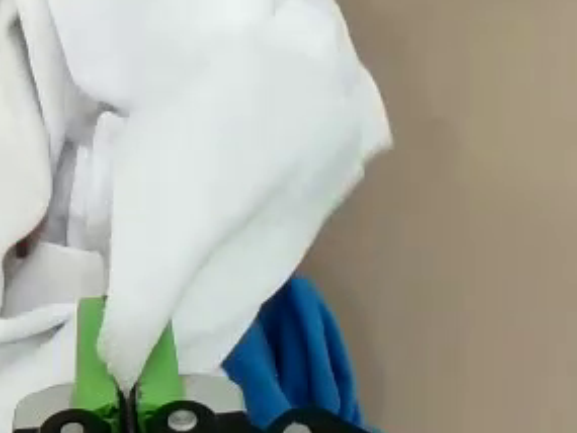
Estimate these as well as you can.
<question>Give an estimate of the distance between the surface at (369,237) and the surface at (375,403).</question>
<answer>I'd say 3.4 inches.</answer>
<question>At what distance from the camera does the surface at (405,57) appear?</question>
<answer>Close to 15.5 inches.</answer>
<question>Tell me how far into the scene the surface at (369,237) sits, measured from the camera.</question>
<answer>The surface at (369,237) sits about 15.1 inches away.</answer>
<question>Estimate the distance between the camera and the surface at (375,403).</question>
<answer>It's 14.9 inches away.</answer>
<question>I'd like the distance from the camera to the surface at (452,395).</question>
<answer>It's about 15.3 inches away.</answer>
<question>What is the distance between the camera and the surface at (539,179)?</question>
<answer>The surface at (539,179) sits about 16.0 inches away.</answer>
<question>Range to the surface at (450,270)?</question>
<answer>15.4 inches or so.</answer>
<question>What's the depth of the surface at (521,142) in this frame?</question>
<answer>Its depth is about 15.9 inches.</answer>
